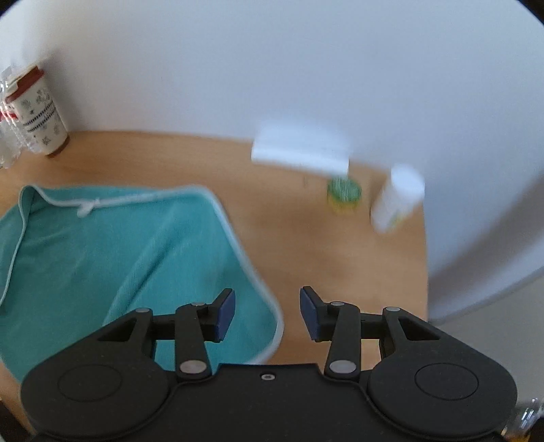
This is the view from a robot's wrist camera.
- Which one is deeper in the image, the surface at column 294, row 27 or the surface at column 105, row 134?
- The surface at column 105, row 134.
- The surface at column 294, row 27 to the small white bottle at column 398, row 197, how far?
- 7.7 inches.
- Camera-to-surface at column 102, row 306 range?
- 9.0 inches.
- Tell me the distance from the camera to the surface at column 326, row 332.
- 3.7 inches.
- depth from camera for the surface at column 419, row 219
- 11.5 inches.
